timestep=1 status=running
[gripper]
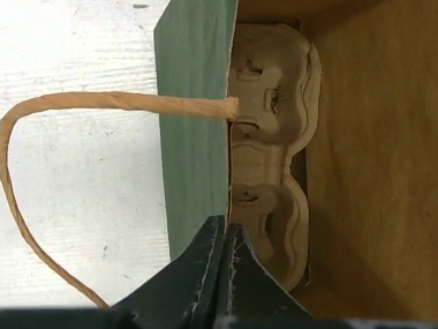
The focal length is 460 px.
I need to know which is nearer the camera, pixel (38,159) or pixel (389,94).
pixel (389,94)
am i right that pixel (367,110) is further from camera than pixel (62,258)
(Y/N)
N
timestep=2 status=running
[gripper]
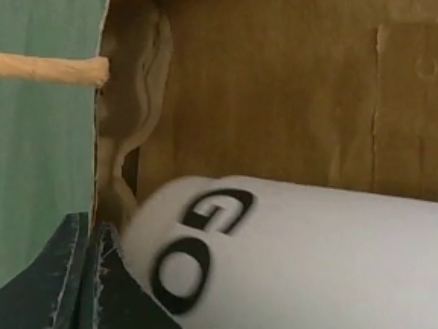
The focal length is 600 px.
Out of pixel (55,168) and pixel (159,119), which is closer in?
pixel (55,168)
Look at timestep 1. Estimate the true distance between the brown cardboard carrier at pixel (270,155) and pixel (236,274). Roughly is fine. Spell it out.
twenty-six centimetres
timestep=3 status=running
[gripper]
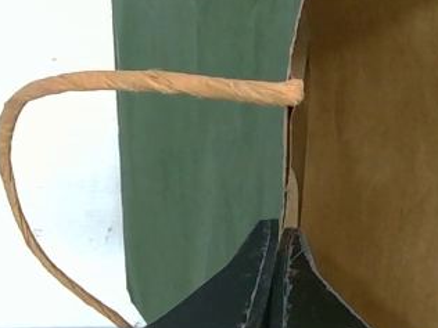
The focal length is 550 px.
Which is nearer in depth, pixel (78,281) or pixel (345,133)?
pixel (345,133)
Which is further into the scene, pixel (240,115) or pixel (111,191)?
pixel (111,191)
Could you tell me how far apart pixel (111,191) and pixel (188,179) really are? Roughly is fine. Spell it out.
twenty-three centimetres
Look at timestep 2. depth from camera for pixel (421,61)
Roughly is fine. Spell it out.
twenty-two centimetres
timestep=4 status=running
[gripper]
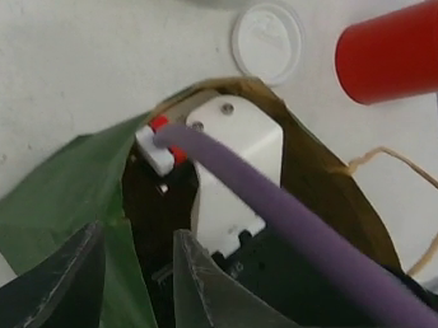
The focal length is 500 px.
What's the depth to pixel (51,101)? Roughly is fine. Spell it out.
forty-four centimetres
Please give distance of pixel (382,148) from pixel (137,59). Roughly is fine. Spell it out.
thirty-seven centimetres
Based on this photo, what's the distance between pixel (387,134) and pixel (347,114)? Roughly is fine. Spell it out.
eight centimetres
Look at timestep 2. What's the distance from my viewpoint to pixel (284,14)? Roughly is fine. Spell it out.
twenty-seven centimetres
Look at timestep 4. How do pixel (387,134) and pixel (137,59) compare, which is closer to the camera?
pixel (137,59)
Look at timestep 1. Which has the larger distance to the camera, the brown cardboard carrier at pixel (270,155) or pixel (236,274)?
the brown cardboard carrier at pixel (270,155)
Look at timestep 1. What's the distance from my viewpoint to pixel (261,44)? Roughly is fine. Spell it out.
thirty-four centimetres
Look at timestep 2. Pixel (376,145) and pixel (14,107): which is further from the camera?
pixel (376,145)
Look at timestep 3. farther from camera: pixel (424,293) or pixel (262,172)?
pixel (424,293)
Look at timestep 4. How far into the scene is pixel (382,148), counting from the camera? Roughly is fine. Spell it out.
sixty-nine centimetres
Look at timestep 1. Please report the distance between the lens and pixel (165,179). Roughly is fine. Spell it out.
thirty-eight centimetres
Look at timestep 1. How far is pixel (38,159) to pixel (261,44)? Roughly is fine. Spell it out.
twenty-one centimetres
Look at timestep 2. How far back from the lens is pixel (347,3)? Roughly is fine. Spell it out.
twenty-four centimetres
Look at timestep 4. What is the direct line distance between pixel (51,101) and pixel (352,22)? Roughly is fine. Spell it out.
forty-two centimetres
